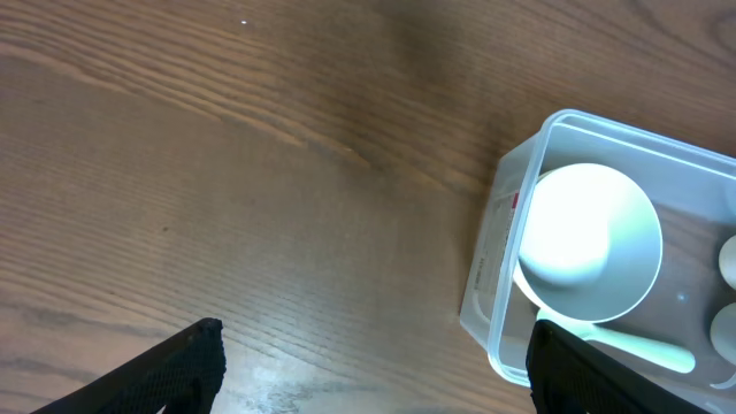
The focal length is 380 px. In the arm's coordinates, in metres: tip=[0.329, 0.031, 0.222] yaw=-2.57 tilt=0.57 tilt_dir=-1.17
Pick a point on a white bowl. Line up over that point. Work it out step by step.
White bowl: at (587, 271)
Going straight down, the gripper lands at: (340, 273)
Error right in the picture ~ 0.210 m
Error up in the picture ~ 0.004 m
Picture right, in the arm's axes = (cos(yaw), sin(yaw)) = (cos(-2.57), sin(-2.57)) = (-0.841, -0.541)
Picture up, in the arm's axes = (-sin(yaw), cos(yaw)) = (0.541, -0.841)
Move = error right * picture right + error up * picture up = 0.210 * (-0.841, -0.541) + 0.004 * (0.541, -0.841) = (-0.174, -0.117) m
Target = tip + move = (0.329, 0.031) + (-0.174, -0.117) = (0.155, -0.086) m
Length of the move = sqrt((-0.174)**2 + (-0.117)**2) = 0.210 m
Already lined up (within 0.02 m)? 0.210 >= 0.02, so no
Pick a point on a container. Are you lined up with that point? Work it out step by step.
Container: at (683, 174)
Going straight down, the gripper lands at: (340, 273)
Error right in the picture ~ 0.261 m
Error up in the picture ~ 0.082 m
Picture right, in the arm's axes = (cos(yaw), sin(yaw)) = (cos(-2.57), sin(-2.57)) = (-0.841, -0.541)
Picture up, in the arm's axes = (-sin(yaw), cos(yaw)) = (0.541, -0.841)
Move = error right * picture right + error up * picture up = 0.261 * (-0.841, -0.541) + 0.082 * (0.541, -0.841) = (-0.175, -0.210) m
Target = tip + move = (0.329, 0.031) + (-0.175, -0.210) = (0.154, -0.179) m
Length of the move = sqrt((-0.175)**2 + (-0.210)**2) = 0.273 m
Lined up (within 0.02 m)? 0.273 >= 0.02, so no
